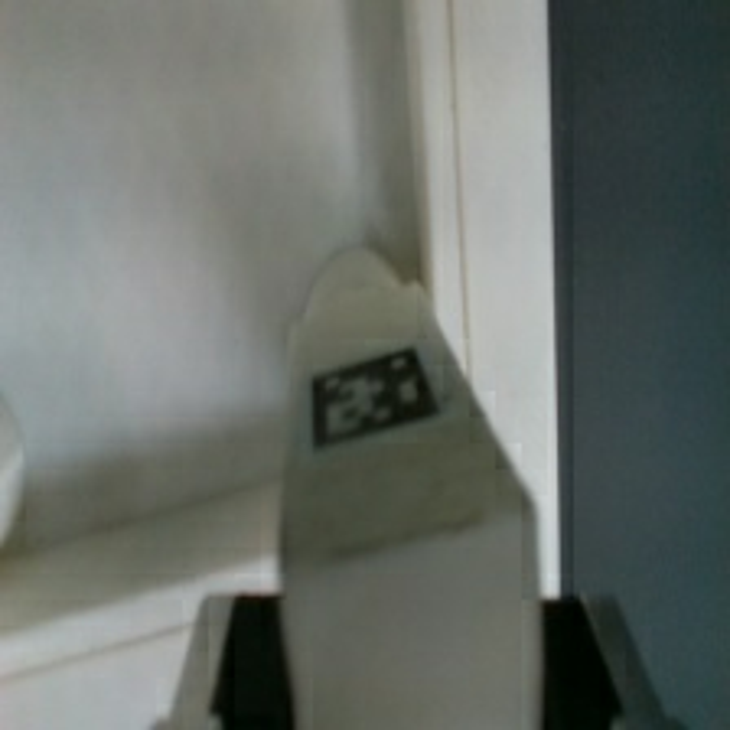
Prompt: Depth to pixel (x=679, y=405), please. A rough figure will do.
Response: The depth is 6in.

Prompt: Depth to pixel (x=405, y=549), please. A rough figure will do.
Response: The depth is 3in.

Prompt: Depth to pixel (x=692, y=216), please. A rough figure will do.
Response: The depth is 6in.

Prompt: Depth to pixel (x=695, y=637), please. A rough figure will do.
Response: The depth is 7in.

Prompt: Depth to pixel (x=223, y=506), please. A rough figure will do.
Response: The depth is 6in.

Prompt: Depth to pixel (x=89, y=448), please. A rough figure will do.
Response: The depth is 6in.

